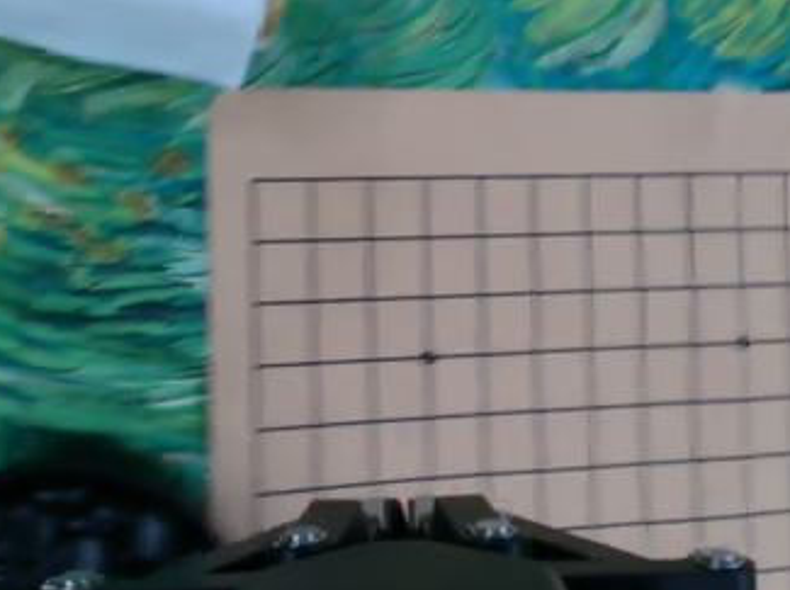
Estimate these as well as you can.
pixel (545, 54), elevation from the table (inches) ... 0.0
